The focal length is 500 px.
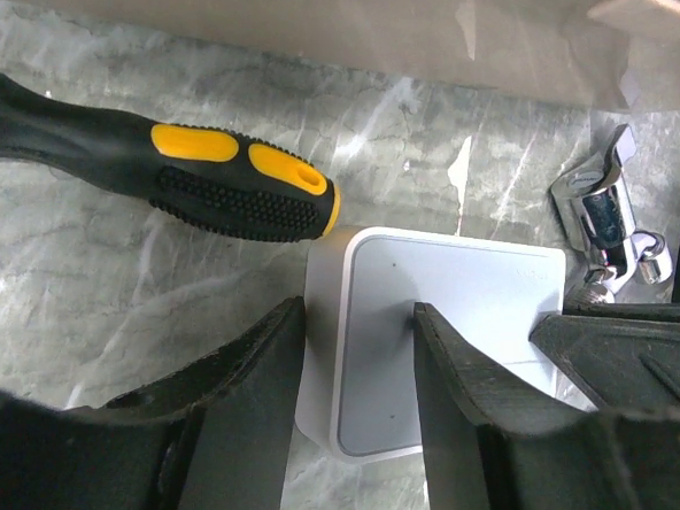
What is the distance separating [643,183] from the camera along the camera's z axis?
0.26 meters

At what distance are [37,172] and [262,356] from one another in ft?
0.23

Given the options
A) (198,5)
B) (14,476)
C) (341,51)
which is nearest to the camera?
(14,476)

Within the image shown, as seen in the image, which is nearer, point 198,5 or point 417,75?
point 198,5

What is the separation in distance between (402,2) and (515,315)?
116mm

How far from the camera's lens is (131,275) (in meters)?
0.13

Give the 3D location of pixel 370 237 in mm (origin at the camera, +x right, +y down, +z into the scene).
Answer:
(9, -5, 142)

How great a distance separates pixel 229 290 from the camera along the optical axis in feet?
0.47

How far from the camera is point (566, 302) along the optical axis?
0.22 metres

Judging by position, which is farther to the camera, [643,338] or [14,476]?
[643,338]

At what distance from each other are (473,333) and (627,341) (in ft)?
0.18

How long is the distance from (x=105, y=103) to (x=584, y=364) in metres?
0.17

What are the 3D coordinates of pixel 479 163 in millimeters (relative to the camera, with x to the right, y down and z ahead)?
(56, -36, 194)

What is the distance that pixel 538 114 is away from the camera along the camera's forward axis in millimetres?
211

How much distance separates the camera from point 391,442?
14.8 cm

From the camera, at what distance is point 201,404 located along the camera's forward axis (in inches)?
2.83

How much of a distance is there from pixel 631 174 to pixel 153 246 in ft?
0.79

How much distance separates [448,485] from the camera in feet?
0.24

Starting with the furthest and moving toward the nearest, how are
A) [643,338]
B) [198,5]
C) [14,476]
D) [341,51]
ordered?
[643,338] > [341,51] > [198,5] > [14,476]

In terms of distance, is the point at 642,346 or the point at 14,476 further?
the point at 642,346

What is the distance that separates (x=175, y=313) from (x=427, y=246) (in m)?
0.07

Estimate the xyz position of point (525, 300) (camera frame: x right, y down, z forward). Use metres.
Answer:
(0.068, 0.017, 0.176)

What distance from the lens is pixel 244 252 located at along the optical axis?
0.479ft
